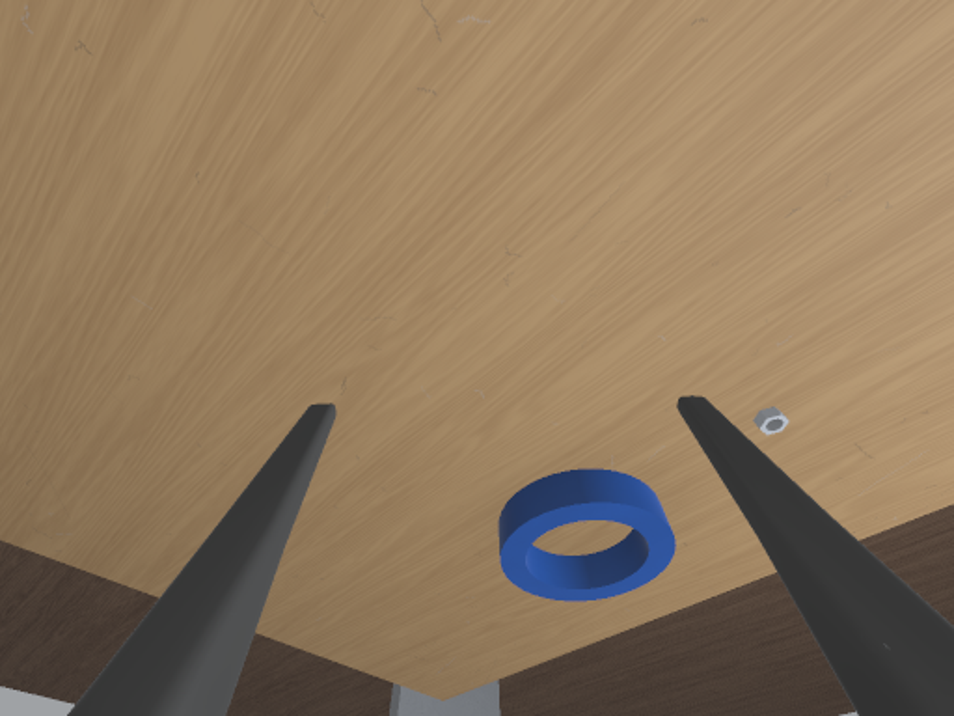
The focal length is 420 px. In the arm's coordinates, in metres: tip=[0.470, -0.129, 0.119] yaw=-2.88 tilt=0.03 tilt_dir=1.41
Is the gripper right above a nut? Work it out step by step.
Nut: at (770, 420)
Spot straight below the gripper: (497, 303)
Error right in the picture ≈ 0.144 m
Error up in the picture ≈ -0.068 m
Picture right, in the arm's axes = (cos(yaw), sin(yaw)) = (cos(-2.88), sin(-2.88)) = (-0.966, -0.259)
Picture up, in the arm's axes = (-sin(yaw), cos(yaw)) = (0.259, -0.966)
Move = error right · picture right + error up · picture up = 0.144 · (-0.966, -0.259) + (-0.068) · (0.259, -0.966) = (-0.157, 0.028) m
New position = tip + move = (0.470, -0.129) + (-0.157, 0.028) = (0.313, -0.101) m
Distance to move = √((-0.157)² + 0.028²) = 0.159 m
Lined up (within 0.02 m)? 0.159 ≥ 0.02, so no
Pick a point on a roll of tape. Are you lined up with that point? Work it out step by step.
Roll of tape: at (576, 504)
Spot straight below the gripper: (497, 303)
Error right in the picture ≈ 0.044 m
Error up in the picture ≈ -0.112 m
Picture right, in the arm's axes = (cos(yaw), sin(yaw)) = (cos(-2.88), sin(-2.88)) = (-0.966, -0.259)
Picture up, in the arm's axes = (-sin(yaw), cos(yaw)) = (0.259, -0.966)
Move = error right · picture right + error up · picture up = 0.044 · (-0.966, -0.259) + (-0.112) · (0.259, -0.966) = (-0.072, 0.097) m
New position = tip + move = (0.470, -0.129) + (-0.072, 0.097) = (0.398, -0.032) m
Distance to move = √((-0.072)² + 0.097²) = 0.121 m
Lined up (within 0.02 m)? 0.121 ≥ 0.02, so no
